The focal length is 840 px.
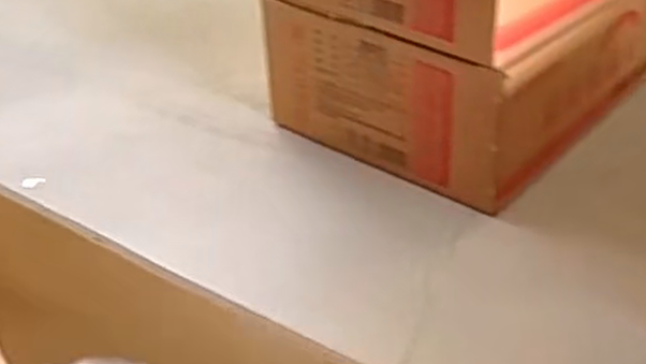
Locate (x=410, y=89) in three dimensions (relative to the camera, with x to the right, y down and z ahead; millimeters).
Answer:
(144, -151, 1364)

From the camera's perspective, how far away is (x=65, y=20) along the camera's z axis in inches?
83.47

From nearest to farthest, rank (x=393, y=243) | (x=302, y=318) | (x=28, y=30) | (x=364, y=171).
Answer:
(x=302, y=318), (x=393, y=243), (x=364, y=171), (x=28, y=30)

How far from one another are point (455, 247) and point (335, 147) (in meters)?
0.344

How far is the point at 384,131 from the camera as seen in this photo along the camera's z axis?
1.458m

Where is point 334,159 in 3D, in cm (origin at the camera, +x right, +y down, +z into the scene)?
(2.2, -4.1, 152.7)

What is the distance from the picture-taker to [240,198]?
1.423 meters

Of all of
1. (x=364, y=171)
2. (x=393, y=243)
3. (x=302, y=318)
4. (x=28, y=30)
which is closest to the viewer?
(x=302, y=318)

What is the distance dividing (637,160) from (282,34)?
25.99 inches

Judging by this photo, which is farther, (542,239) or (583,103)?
(583,103)

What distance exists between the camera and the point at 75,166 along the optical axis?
149.3 cm

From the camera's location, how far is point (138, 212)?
1.355m

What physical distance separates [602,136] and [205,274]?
651 mm

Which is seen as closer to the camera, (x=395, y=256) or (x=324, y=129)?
(x=395, y=256)

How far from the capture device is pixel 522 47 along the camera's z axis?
1.256 metres

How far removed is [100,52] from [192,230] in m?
0.817

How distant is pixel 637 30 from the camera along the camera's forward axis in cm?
159.8

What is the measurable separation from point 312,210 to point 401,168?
0.179m

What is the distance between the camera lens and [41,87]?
5.993 feet

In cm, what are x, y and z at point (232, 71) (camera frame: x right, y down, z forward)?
(-19.3, -24.0, 184.0)

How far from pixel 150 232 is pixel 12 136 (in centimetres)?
44.7

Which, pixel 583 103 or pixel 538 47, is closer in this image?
pixel 538 47

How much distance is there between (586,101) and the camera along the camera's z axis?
154.6 cm
